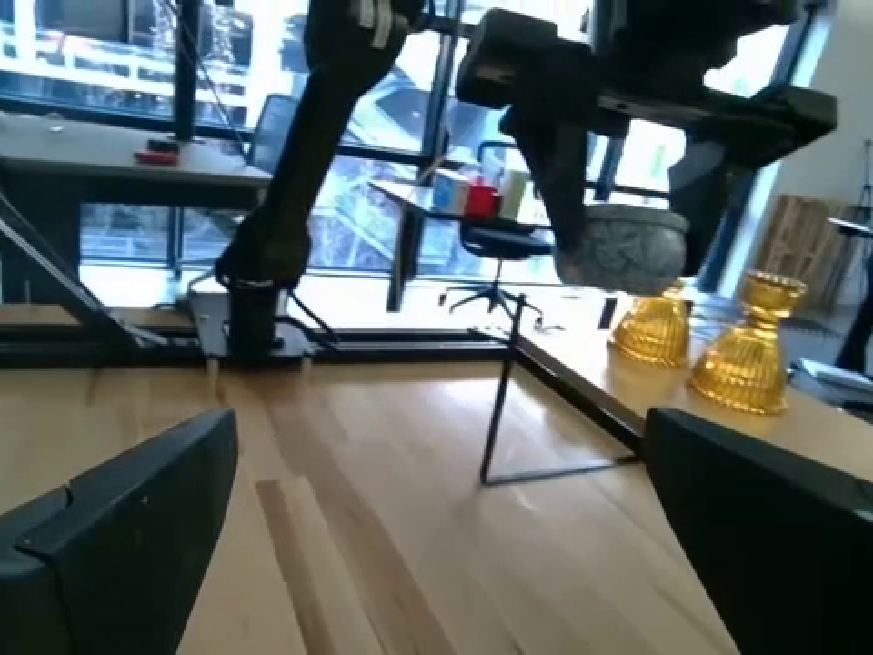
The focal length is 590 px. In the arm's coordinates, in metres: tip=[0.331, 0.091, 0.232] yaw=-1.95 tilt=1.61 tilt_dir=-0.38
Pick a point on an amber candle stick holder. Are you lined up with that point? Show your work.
Amber candle stick holder: pixel (739, 370)
Where the gripper would land if lowered straight down: below the picture
Offset right in the picture ≈ 0.247 m
Offset up in the picture ≈ 0.295 m
Picture right, in the arm's axes = (cos(yaw), sin(yaw)) = (cos(-1.95), sin(-1.95)) = (-0.370, -0.929)
Picture up, in the arm's axes = (-sin(yaw), cos(yaw)) = (0.929, -0.370)
Move = offset right × picture right + offset up × picture up = 0.247 × (-0.370, -0.929) + 0.295 × (0.929, -0.370) = (0.183, -0.339) m
Target = tip + move = (0.331, 0.091) + (0.183, -0.339) = (0.514, -0.248) m
Distance to move = √(0.183² + (-0.339)²) = 0.385 m
Lined up (within 0.02 m)? 0.385 ≥ 0.02, so no
